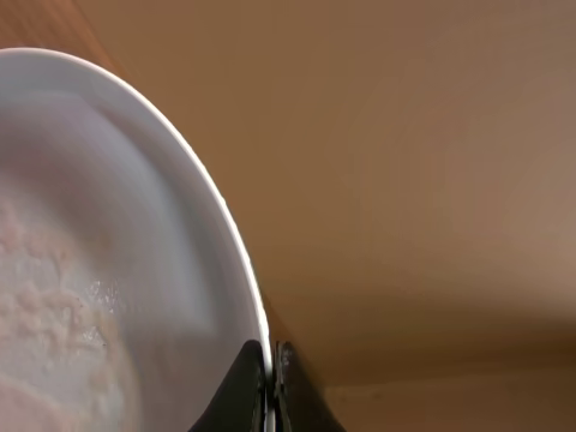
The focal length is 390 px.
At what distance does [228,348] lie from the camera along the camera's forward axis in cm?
11.5

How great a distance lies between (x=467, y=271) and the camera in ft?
2.054

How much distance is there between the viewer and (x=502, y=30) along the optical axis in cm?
37.1

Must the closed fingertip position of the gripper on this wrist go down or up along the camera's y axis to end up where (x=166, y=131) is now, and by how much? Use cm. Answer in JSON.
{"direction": "up", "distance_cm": 6.1}

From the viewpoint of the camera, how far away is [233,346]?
114 millimetres

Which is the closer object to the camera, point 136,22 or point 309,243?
point 136,22

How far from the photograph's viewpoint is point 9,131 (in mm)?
145

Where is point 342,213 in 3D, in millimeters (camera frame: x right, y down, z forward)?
(74, -4, 542)

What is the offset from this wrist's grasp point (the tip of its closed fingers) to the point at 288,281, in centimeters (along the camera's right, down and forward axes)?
(0.5, 7.5, 56.3)

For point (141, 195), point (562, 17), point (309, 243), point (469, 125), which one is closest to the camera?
point (141, 195)

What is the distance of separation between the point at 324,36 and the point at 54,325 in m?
0.340

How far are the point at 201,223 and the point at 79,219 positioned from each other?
0.055 meters

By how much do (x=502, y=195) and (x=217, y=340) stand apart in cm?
49.3

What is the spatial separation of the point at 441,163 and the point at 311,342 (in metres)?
0.477

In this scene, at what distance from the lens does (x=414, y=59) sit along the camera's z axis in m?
0.391

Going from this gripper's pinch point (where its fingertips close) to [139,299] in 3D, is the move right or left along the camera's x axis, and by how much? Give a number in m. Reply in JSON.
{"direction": "left", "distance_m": 0.046}

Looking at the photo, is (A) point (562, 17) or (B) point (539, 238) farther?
(B) point (539, 238)

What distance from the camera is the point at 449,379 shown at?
0.848m

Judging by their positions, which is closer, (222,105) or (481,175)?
(222,105)

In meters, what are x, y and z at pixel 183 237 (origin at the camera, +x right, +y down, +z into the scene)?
(-0.034, 0.007, 0.125)

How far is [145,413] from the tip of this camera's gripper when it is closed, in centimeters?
6.4

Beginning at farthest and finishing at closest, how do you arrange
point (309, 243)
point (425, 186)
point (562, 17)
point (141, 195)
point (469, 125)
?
point (309, 243) > point (425, 186) > point (469, 125) > point (562, 17) > point (141, 195)

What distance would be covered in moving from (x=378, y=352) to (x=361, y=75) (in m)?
0.606

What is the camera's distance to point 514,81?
40.1 cm

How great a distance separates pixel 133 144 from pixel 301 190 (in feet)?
1.288

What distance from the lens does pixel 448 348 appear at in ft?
2.623

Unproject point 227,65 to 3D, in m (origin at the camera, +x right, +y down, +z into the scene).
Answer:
(-0.063, -0.155, 0.396)
